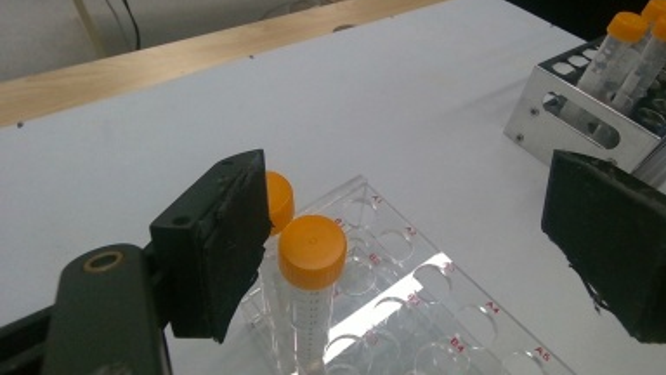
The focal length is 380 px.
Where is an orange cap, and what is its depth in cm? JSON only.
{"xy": [313, 243], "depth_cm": 11.2}
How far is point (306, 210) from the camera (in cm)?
18.1
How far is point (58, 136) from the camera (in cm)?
29.0
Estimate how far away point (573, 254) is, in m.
0.088
